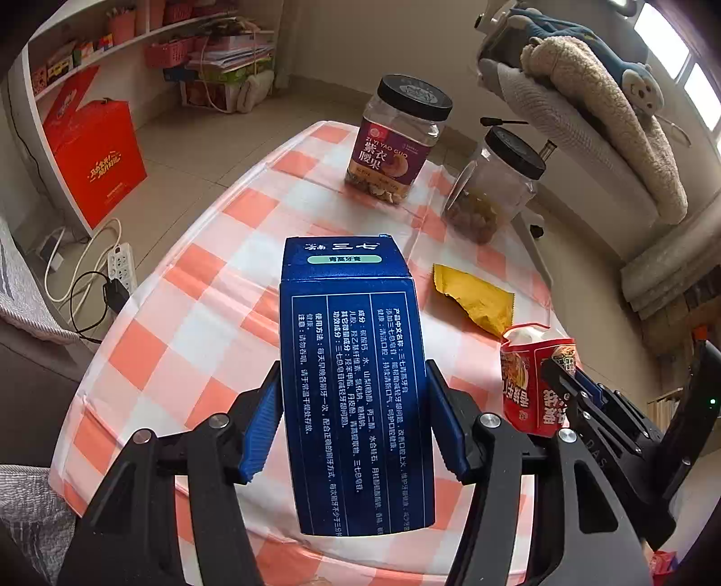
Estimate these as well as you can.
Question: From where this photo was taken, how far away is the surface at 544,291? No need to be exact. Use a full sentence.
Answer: The surface at 544,291 has a depth from the camera of 379 millimeters.

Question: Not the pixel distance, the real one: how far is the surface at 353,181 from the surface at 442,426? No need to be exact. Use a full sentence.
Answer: distance from the surface at 353,181 to the surface at 442,426 is roughly 361 millimeters

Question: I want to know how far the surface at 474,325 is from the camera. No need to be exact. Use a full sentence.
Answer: Seen from the camera, the surface at 474,325 lies at a depth of 322 millimeters.

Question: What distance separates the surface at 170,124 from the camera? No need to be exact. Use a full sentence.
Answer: The surface at 170,124 is at a depth of 785 millimeters.

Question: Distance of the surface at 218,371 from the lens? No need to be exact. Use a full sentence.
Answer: The distance from the camera to the surface at 218,371 comes out to 233 millimeters.

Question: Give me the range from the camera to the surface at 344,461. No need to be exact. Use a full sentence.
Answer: From the look of it, the surface at 344,461 is 89 millimeters from the camera.

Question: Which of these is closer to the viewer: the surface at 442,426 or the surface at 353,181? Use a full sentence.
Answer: Of the surface at 442,426 and the surface at 353,181, nearest the camera position is the surface at 442,426.

